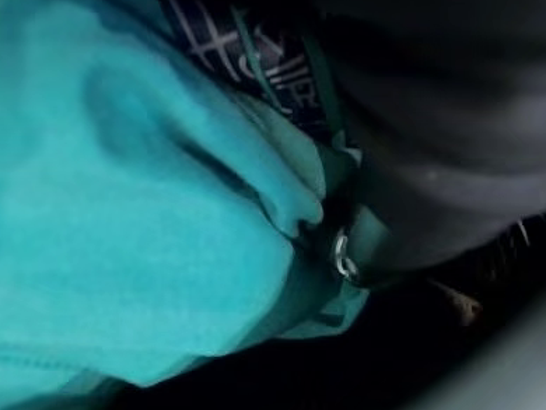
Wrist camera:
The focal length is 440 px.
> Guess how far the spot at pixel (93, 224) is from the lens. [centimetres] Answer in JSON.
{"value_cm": 7.2}
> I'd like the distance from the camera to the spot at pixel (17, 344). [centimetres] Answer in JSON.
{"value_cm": 7.8}
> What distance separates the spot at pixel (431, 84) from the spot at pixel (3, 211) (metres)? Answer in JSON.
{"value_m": 0.075}
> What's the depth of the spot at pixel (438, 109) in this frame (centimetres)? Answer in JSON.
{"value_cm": 7.7}
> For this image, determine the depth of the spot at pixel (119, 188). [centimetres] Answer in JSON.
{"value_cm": 7.0}
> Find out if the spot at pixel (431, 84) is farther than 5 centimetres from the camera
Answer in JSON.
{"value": true}
